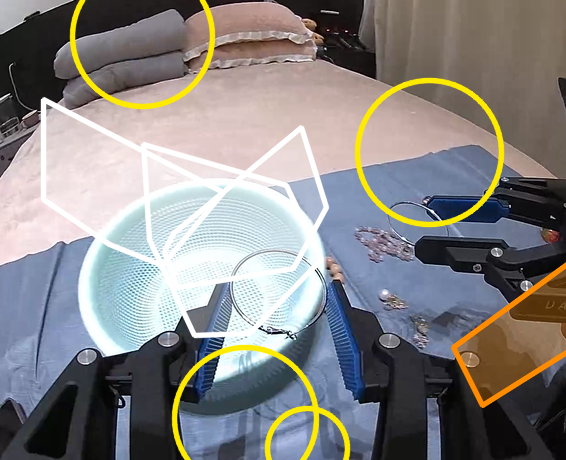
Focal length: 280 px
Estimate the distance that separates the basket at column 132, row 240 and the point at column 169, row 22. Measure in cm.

Approximately 121.6 centimeters

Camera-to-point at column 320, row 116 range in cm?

Approximately 65.1 centimeters

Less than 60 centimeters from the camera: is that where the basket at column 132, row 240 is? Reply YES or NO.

YES

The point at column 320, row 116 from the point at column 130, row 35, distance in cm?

Approximately 97.1 centimeters

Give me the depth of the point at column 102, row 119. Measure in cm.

Approximately 72.7 centimeters

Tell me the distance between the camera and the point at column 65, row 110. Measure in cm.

Approximately 88.1 centimeters

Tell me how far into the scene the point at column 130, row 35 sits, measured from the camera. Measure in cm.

Approximately 86.9 centimeters

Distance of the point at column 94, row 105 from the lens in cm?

Approximately 86.7 centimeters

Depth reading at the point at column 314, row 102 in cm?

Approximately 73.8 centimeters

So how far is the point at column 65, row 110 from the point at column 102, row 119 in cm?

Approximately 43.6 centimeters

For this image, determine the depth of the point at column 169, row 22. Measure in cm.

Approximately 94.0 centimeters

